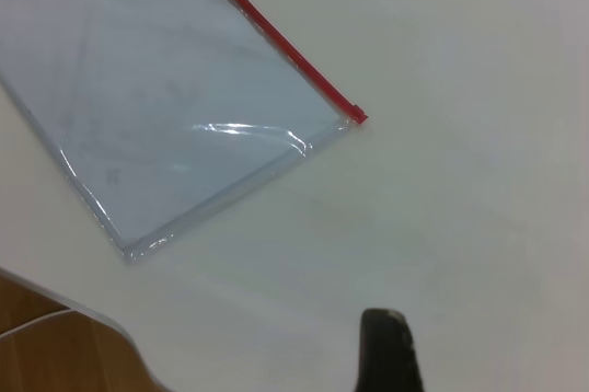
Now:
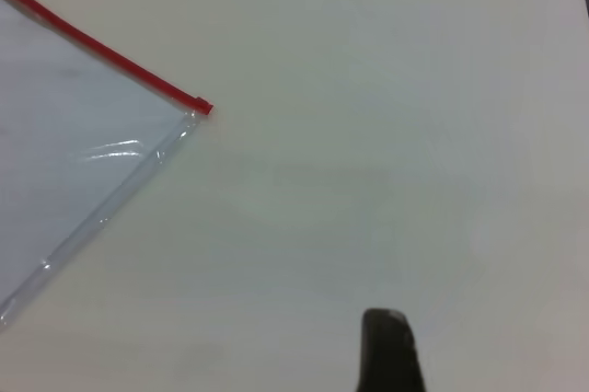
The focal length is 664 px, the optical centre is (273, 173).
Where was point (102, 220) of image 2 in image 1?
[239, 194]
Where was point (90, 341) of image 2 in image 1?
[202, 301]
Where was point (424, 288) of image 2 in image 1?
[533, 355]
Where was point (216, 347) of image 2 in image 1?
[314, 345]
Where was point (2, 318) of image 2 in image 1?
[132, 255]
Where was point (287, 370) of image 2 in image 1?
hidden
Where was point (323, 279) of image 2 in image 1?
[433, 314]
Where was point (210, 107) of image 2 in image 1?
[365, 118]
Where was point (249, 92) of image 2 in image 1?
[405, 114]
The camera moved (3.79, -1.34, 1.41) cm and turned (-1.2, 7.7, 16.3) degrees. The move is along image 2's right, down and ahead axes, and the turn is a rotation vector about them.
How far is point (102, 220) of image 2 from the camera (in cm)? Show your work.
In image 1: (239, 194)
Lens distortion: small
Without the rotation = (239, 194) rotated by (1.2, -7.7, -16.3) degrees = (155, 202)
Disparity in x = 155 − 102 = 53 px
Pixels from centre = 155 − 273 = -118 px
Depth = (focal length × move right − pixels from centre × move ahead) ÷ disparity = (664 × 3.79 − (-118) × 1.41) ÷ 53 = (2516.56 − (-166.38)) ÷ 53 = 2682.94 ÷ 53 = 50.6 cm
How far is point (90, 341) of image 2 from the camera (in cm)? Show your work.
In image 1: (202, 301)
Lens distortion: small
Without the rotation = (202, 301) rotated by (1.2, -7.7, -16.3) degrees = (149, 317)
Disparity in x = 149 − 90 = 59 px
Pixels from centre = 149 − 273 = -124 px
Depth = (focal length × move right − pixels from centre × move ahead) ÷ disparity = (664 × 3.79 − (-124) × 1.41) ÷ 59 = (2516.56 − (-174.84)) ÷ 59 = 2691.4 ÷ 59 = 45.6 cm
